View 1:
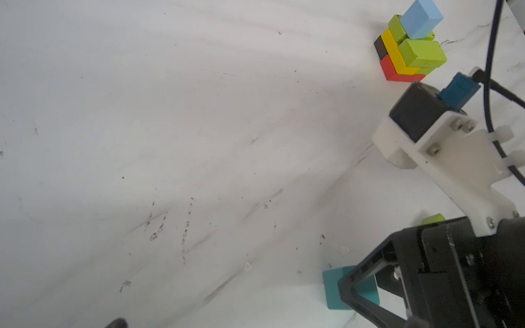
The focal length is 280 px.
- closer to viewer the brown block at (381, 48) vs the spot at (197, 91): The spot at (197, 91)
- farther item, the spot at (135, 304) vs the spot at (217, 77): The spot at (217, 77)
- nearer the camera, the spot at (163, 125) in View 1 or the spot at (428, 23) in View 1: The spot at (163, 125) in View 1
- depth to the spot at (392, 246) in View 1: 160 millimetres
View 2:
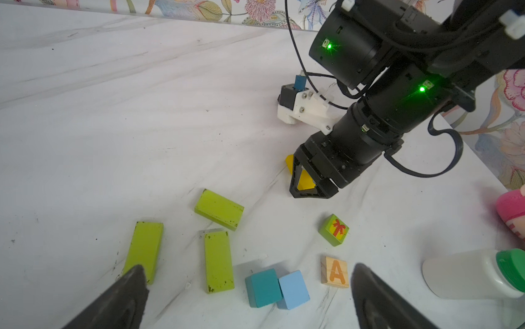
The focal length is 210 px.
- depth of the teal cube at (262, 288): 233 millimetres
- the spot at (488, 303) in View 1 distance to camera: 126 millimetres
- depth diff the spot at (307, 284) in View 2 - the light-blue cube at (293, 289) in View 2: 37 millimetres
